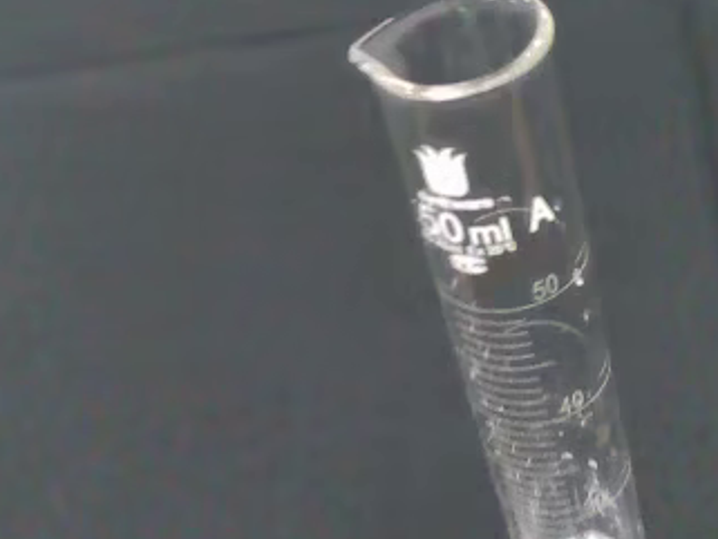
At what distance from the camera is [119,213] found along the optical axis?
0.524m

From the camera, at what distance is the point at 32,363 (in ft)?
1.558

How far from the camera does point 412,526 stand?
385 mm

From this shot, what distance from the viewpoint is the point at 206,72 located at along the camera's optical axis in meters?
0.581

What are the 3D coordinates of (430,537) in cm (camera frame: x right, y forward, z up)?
(2.0, 38.1, -7.4)

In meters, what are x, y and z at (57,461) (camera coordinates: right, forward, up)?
(-0.095, 0.438, -0.061)

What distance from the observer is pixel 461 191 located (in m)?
0.204

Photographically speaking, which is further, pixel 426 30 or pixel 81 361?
pixel 81 361

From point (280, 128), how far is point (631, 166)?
144 millimetres

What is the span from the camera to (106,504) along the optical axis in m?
0.419

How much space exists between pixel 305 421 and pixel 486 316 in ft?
0.679

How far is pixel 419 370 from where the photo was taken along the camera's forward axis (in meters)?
0.428

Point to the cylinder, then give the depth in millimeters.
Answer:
[537, 361], 230 millimeters

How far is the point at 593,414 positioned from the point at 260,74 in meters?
0.353

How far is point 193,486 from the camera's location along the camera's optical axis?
416 mm

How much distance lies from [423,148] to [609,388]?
7.0 cm

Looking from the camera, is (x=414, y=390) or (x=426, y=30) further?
(x=414, y=390)

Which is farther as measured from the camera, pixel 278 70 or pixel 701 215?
pixel 278 70
